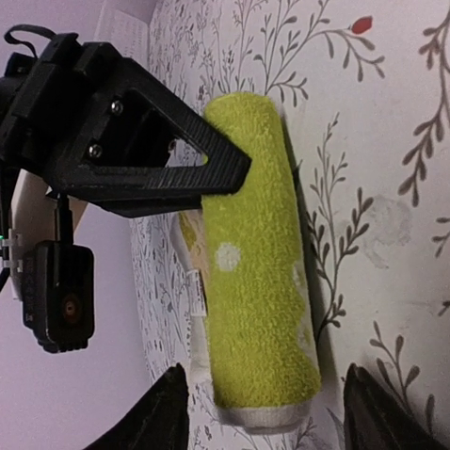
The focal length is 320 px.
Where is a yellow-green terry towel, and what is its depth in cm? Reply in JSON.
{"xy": [260, 334], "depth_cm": 9.6}
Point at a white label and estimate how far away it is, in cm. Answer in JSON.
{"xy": [195, 282], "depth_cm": 24.6}
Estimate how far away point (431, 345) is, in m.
0.079
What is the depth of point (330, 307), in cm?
11.7
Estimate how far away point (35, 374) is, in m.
0.438
